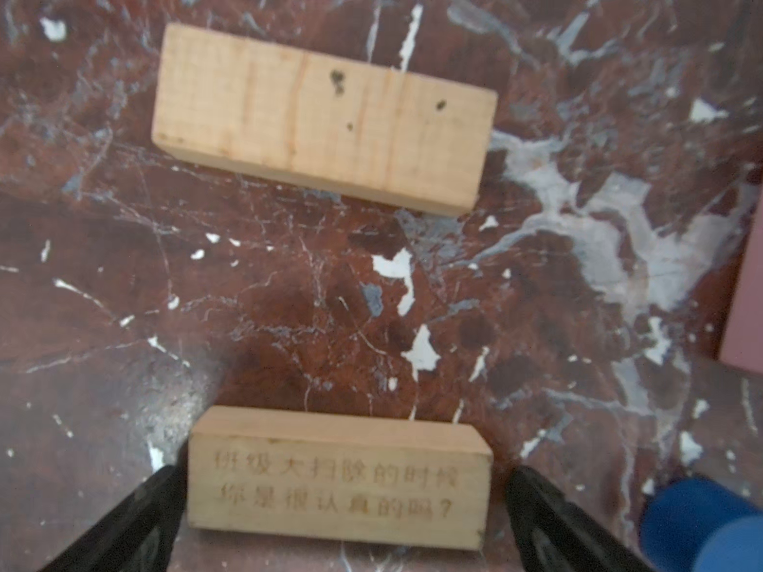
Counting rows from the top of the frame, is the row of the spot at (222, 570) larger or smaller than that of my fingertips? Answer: larger
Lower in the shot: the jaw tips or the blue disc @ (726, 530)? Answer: the blue disc @ (726, 530)
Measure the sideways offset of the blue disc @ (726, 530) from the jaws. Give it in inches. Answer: right by 3.8 in
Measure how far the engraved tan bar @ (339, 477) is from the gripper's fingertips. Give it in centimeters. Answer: about 1.4 cm
